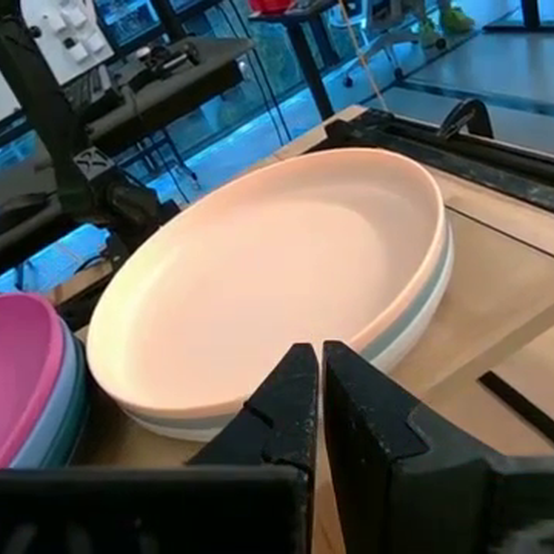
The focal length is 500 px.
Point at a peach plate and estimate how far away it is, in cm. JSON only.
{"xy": [293, 262], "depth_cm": 27.3}
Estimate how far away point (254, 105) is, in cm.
341.2
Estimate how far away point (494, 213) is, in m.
0.25
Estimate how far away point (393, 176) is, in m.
0.26
